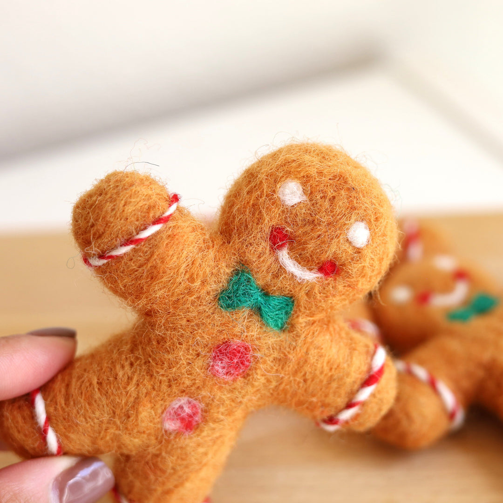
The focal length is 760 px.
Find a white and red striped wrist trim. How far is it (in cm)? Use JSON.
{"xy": [135, 239], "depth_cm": 16.0}
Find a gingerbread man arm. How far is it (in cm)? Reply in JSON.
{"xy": [144, 242], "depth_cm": 16.2}
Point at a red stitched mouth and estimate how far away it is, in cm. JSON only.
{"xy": [282, 247], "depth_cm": 16.9}
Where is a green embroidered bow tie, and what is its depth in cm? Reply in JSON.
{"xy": [255, 300], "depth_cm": 17.3}
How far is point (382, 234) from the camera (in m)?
0.171
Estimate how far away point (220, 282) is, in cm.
17.1
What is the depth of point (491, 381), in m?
0.220
